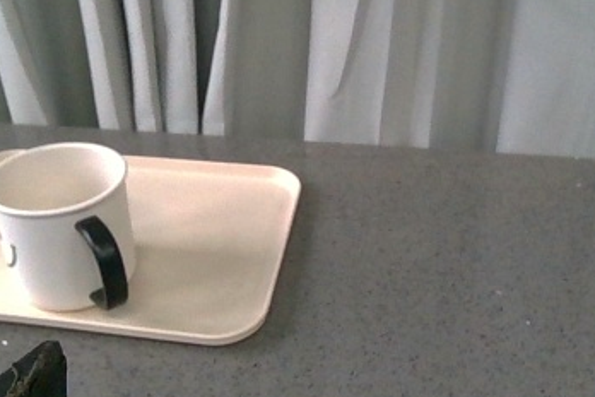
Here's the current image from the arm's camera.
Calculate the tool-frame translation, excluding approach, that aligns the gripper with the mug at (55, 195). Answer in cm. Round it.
Shift 18 centimetres left and 17 centimetres down.
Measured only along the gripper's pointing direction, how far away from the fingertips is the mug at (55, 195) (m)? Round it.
Around 0.36 metres forward.
